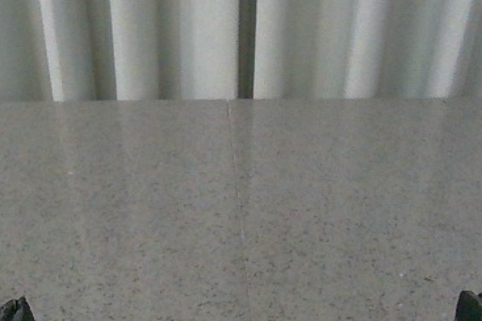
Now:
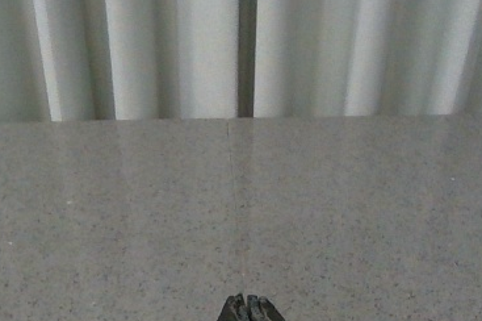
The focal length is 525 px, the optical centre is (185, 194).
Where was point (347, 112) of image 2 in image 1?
[346, 94]
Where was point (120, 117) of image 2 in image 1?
[121, 98]
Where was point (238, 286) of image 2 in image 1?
[237, 247]
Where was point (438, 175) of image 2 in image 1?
[435, 151]
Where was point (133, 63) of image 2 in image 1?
[134, 45]
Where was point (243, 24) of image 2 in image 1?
[244, 6]
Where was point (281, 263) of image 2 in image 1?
[280, 228]
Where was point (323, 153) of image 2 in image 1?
[322, 131]
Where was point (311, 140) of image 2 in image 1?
[310, 119]
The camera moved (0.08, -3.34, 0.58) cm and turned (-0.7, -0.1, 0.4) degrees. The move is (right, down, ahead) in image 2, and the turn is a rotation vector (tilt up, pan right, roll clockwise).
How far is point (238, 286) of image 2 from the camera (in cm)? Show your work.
Same point in image 1: (237, 247)
Lens distortion: small
Corrected for the turn = (237, 247) rotated by (0.7, 0.1, -0.4) degrees = (238, 240)
Shift in y = 240 − 286 = -46 px
Pixels from centre = 240 − 194 = 46 px
Depth = (focal length × move down − pixels from centre × move ahead) ÷ shift = (525 × (-3.34) − 46 × 0.58) ÷ (-46) = (-1753.5 − 26.68) ÷ (-46) = -1780.18 ÷ (-46) = 38.7 cm
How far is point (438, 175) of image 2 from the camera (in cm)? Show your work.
Same point in image 1: (435, 151)
Lens distortion: small
Corrected for the turn = (435, 151) rotated by (0.7, 0.1, -0.4) degrees = (436, 143)
Shift in y = 143 − 175 = -32 px
Pixels from centre = 143 − 194 = -51 px
Depth = (focal length × move down − pixels from centre × move ahead) ÷ shift = (525 × (-3.34) − (-51) × 0.58) ÷ (-32) = (-1753.5 − (-29.58)) ÷ (-32) = -1723.92 ÷ (-32) = 53.9 cm
